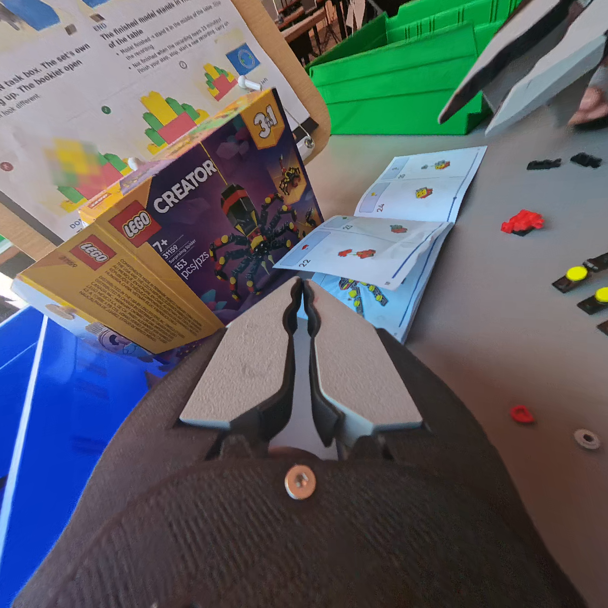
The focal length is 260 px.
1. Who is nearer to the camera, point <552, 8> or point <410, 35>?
Point <552, 8>
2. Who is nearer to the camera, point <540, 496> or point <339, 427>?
Point <339, 427>
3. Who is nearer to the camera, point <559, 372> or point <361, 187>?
Point <559, 372>
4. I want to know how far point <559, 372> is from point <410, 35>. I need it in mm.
588 mm
